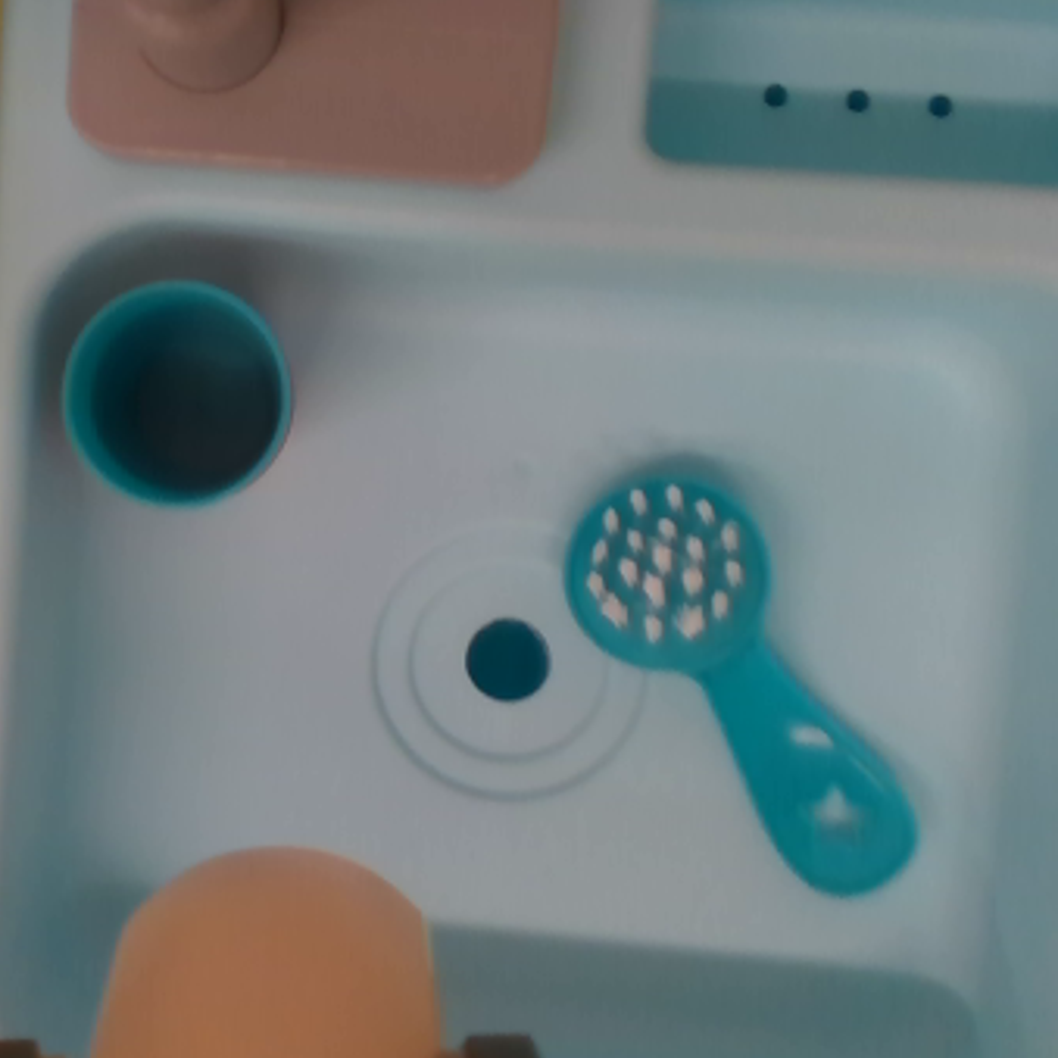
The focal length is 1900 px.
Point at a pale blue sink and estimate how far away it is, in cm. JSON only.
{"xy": [997, 407], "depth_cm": 39.8}
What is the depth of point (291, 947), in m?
0.150
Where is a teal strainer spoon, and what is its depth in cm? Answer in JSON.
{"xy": [731, 656], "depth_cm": 38.5}
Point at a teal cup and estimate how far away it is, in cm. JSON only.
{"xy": [176, 397], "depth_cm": 39.9}
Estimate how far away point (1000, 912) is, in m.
0.393
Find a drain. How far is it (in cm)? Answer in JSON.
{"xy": [510, 660], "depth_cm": 41.2}
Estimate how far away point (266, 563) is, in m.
0.412
